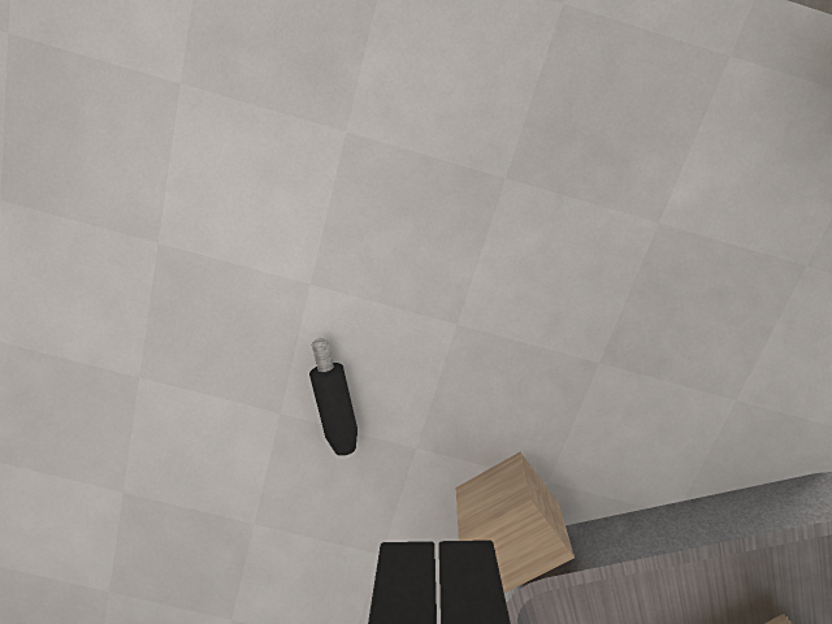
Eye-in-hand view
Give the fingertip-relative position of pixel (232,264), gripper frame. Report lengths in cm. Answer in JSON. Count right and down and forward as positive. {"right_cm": -6.5, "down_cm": -2.8, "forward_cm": 10.8}
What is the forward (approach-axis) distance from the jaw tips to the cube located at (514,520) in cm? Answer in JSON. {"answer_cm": 7.7}
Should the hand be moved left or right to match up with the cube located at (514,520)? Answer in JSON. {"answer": "right"}
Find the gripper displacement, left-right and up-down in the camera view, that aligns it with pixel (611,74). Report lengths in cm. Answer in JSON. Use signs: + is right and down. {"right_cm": 5.1, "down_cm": -8.6}
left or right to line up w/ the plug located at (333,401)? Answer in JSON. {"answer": "left"}
